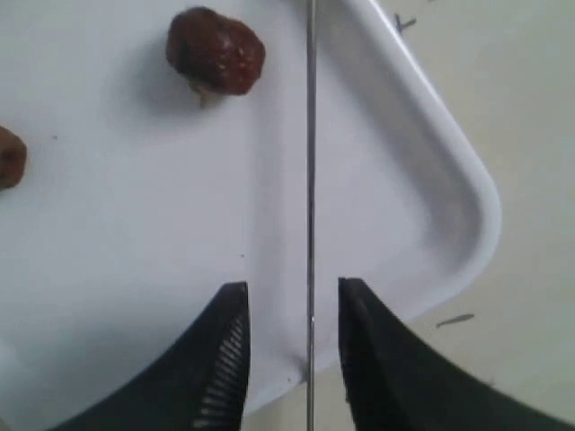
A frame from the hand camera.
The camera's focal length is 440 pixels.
Gripper needs to go left or right to reach the date located at <216, 49>? Answer in a sentence. To bring the tool in line with the date located at <216, 49>, nudge it left.
The white tray located at <135, 224>: lateral and vertical shift needed to align the TCP? No need to be exact. Answer in a sentence. In the plane normal to the approach direction, the tool must move to align with the white tray located at <135, 224> by 5 cm to the left and 1 cm up.
From fingertips to the metal skewer located at <310, 179>, what's the distance? No need to be exact. Answer in a sentence. Right now, the metal skewer located at <310, 179> is 5 cm from the gripper tips.
